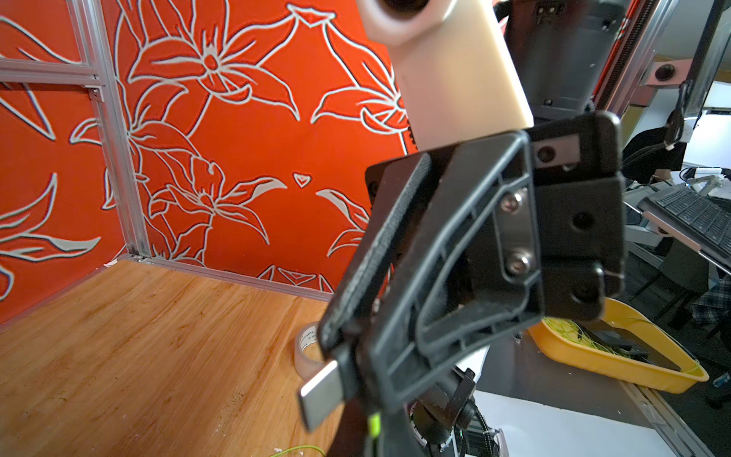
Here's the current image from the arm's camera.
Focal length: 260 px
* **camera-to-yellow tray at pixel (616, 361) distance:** 55 centimetres.
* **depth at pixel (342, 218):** 64 centimetres.
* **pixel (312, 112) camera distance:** 55 centimetres.
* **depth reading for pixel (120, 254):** 68 centimetres.
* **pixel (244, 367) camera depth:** 46 centimetres.
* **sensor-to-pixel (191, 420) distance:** 38 centimetres.
